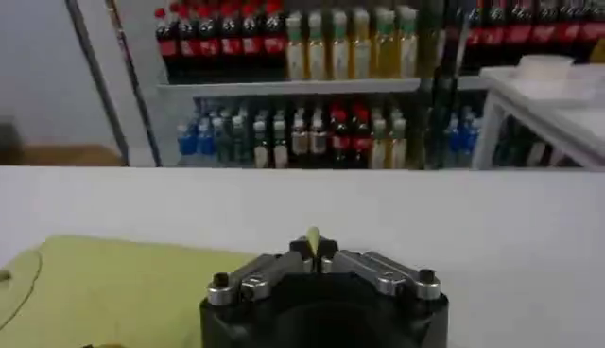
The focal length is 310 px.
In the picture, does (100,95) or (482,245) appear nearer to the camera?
(482,245)

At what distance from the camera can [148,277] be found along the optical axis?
0.25 metres

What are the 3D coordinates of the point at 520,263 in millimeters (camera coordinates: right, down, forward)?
(169, 66, 244)

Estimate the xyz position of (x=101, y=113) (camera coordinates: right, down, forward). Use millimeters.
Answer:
(-1164, -375, 1764)

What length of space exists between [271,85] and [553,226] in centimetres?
88.5

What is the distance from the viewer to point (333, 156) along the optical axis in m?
1.16

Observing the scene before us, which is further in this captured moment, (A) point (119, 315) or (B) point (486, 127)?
(B) point (486, 127)

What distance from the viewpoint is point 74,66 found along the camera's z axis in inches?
64.71

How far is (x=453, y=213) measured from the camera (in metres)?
0.30

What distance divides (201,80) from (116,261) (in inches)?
36.16

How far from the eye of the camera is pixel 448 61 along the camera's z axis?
880 millimetres

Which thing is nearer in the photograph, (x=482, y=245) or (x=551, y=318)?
(x=551, y=318)

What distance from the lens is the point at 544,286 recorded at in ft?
0.74

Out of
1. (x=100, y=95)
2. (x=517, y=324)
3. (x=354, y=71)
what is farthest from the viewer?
(x=100, y=95)

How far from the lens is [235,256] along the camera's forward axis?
262mm

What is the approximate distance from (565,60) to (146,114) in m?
1.18

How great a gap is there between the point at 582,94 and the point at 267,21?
832 millimetres

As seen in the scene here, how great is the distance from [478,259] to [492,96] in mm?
738

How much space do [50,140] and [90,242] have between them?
2124 mm

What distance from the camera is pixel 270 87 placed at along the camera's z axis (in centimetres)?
102.5

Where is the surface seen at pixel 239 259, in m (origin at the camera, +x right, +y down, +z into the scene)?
(-0.055, 0.065, 0.256)

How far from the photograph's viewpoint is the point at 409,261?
252 millimetres

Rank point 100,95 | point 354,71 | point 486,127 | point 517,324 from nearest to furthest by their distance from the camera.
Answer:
1. point 517,324
2. point 486,127
3. point 354,71
4. point 100,95
